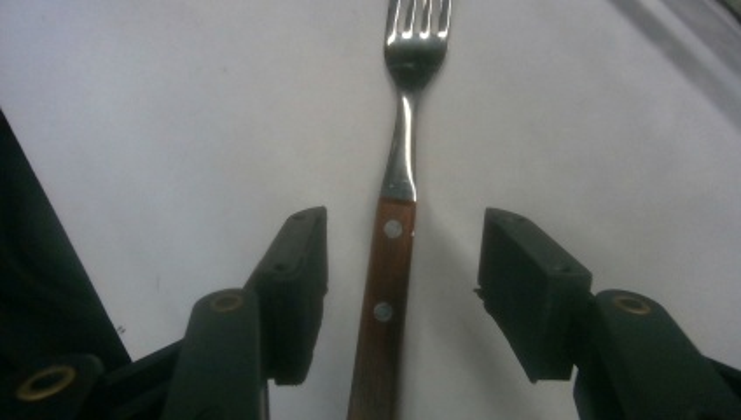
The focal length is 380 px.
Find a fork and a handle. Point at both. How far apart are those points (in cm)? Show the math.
Fork: at (415, 46), depth ≈ 14.2 cm
Handle: at (387, 284), depth ≈ 12.7 cm
Offset across the image ≈ 8.7 cm
Depth offset = 14.2 - 12.7 = 1.5 cm
Straight-line distance = √(offset across the image² + depth offset²) = √(8.7² + 1.5²) = 8.8 cm
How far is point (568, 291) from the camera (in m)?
0.068
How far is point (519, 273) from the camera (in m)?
0.079
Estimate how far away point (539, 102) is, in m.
0.136
